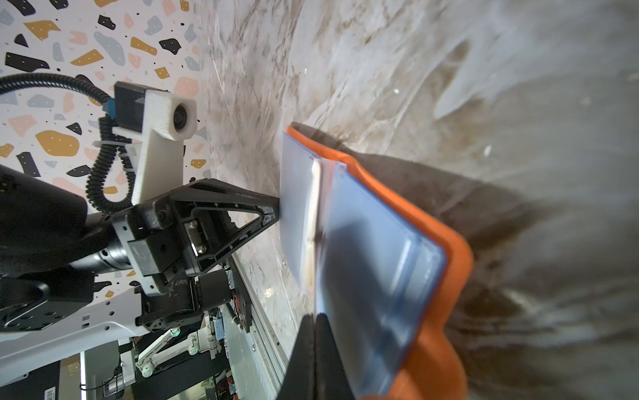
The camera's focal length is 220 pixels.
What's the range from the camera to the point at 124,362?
0.714 m
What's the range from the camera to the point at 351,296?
0.101 m
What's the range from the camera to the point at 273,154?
0.209 m
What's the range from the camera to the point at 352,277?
0.100 m
